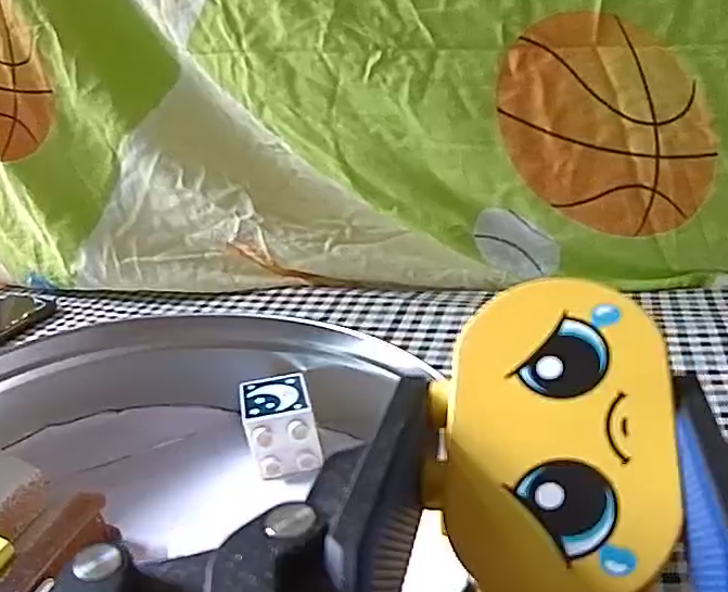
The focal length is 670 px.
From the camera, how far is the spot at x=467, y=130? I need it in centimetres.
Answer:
43.6 centimetres.
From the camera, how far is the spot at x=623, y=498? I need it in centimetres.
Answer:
9.5 centimetres.
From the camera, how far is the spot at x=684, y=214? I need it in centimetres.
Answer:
42.3 centimetres.
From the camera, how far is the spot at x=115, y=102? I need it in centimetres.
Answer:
50.2 centimetres.
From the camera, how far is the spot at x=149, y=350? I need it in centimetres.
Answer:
33.6 centimetres.
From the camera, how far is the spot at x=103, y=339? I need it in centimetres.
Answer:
33.1 centimetres.
